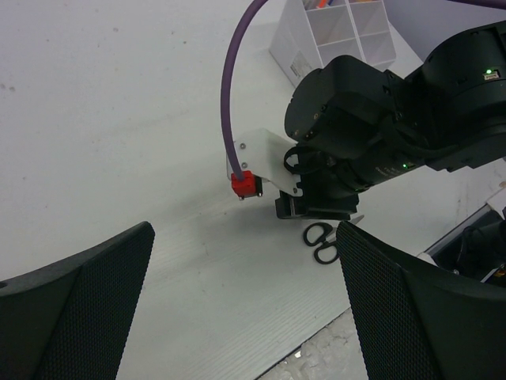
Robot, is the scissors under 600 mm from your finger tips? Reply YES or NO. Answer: YES
